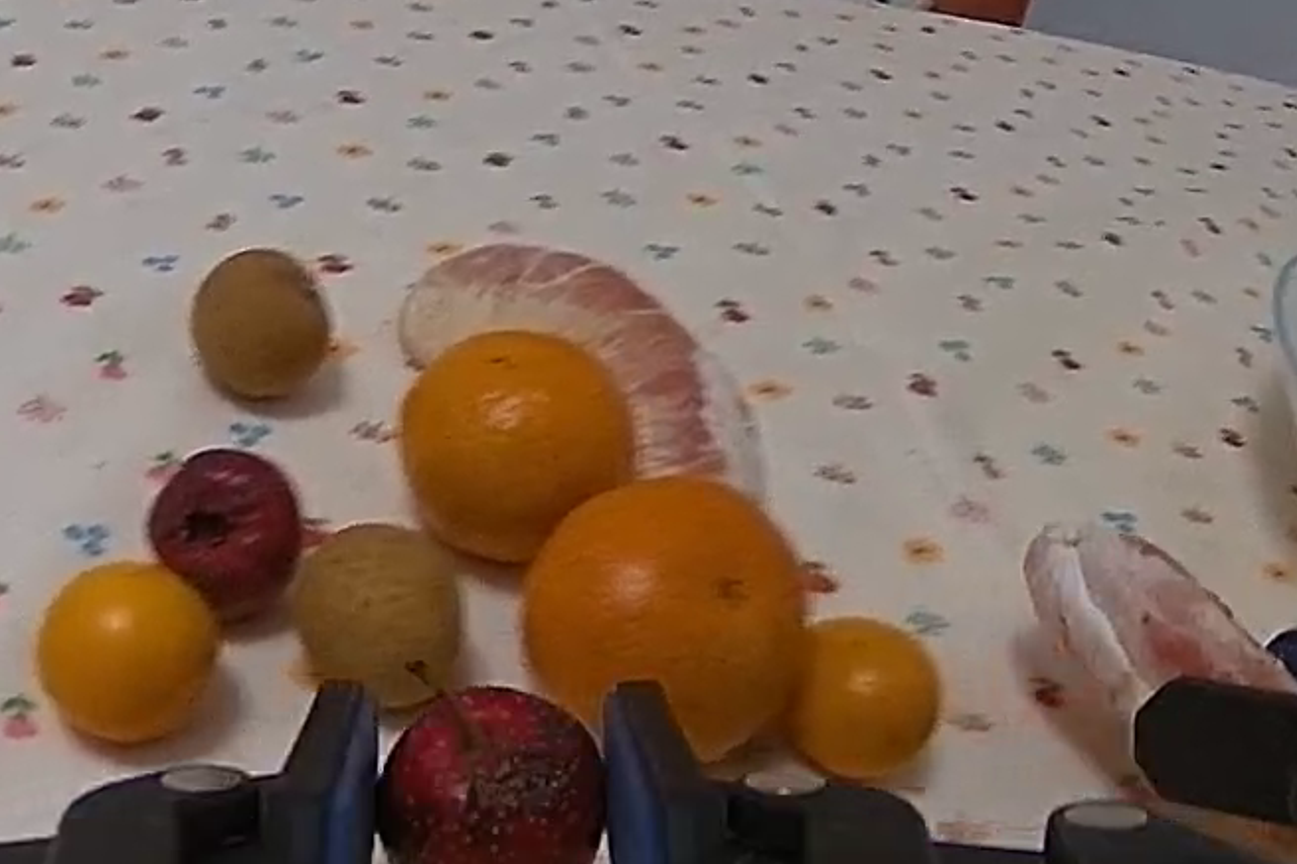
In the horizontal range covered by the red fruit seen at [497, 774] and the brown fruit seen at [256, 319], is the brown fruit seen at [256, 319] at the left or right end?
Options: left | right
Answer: left
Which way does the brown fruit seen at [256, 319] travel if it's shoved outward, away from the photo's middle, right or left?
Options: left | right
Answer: left
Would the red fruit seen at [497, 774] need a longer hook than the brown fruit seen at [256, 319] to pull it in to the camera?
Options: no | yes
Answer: no
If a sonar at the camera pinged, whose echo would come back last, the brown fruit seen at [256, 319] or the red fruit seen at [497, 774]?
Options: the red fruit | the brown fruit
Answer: the brown fruit
